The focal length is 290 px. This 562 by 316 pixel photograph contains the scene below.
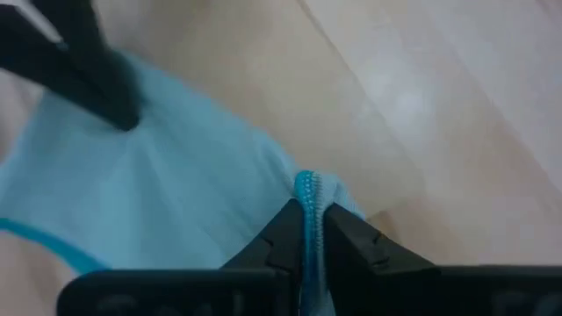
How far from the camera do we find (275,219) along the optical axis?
0.279 feet

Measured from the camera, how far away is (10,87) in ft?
0.587

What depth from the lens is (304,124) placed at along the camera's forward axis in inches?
5.52

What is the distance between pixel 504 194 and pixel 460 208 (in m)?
0.019

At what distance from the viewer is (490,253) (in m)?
0.120

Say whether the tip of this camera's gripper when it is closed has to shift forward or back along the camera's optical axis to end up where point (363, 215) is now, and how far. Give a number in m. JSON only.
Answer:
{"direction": "forward", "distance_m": 0.021}

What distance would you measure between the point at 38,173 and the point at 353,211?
0.567 ft

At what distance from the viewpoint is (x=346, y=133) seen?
136mm

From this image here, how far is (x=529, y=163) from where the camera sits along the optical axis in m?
0.120

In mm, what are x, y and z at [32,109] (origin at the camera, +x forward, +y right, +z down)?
(174, -155, -31)

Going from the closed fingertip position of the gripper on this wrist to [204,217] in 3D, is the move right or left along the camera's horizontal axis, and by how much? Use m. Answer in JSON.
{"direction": "left", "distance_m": 0.050}

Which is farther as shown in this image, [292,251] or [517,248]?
[517,248]

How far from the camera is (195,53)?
156mm

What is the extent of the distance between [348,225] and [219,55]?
11.6 centimetres

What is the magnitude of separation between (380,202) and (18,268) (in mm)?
208

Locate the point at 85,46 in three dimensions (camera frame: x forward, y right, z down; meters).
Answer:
(0.122, -0.085, -0.049)

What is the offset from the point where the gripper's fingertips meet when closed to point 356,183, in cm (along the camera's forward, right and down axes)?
(2.4, 2.4, -0.7)

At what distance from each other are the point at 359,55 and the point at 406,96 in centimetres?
3.0

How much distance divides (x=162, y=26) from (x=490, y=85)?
0.170m

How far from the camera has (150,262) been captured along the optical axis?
0.145 meters

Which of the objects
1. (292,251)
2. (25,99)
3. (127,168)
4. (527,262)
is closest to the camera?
(292,251)

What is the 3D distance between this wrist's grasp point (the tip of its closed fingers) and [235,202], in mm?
45

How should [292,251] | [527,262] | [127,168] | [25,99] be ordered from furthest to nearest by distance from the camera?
[25,99], [127,168], [527,262], [292,251]

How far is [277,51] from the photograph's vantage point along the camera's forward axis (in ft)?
0.480

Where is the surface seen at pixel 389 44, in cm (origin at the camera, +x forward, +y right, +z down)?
(13.6, 5.1, -5.5)

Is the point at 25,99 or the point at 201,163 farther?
the point at 25,99

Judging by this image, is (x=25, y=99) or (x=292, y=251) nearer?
(x=292, y=251)
